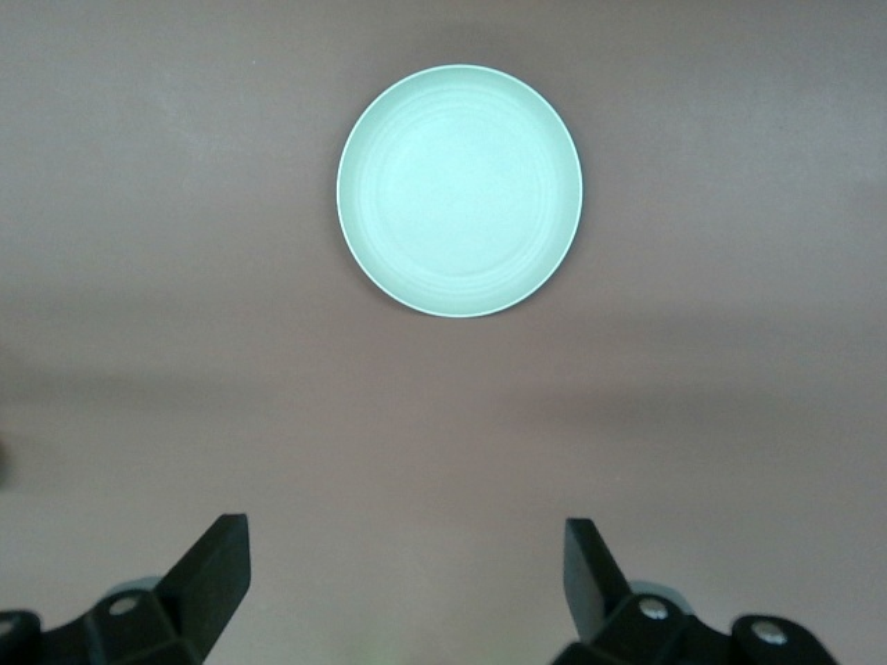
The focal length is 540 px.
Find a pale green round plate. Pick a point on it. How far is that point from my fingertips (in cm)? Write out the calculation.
Where the fingertips would meet: pixel (411, 529), depth ≈ 16.4 cm
Pale green round plate: pixel (460, 193), depth ≈ 50.9 cm
Forward = object depth - fingertip depth = 50.9 - 16.4 = 34.5 cm
Right of the fingertips ≈ 2.4 cm
Down from the fingertips ≈ -19.4 cm
Straight-line distance = sqrt(forward^2 + right^2 + down^2) = sqrt(34.5^2 + 2.4^2 + (-19.4)^2) = 39.7 cm
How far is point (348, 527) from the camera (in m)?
0.605
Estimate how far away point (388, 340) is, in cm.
55.1
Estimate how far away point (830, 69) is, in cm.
48.1
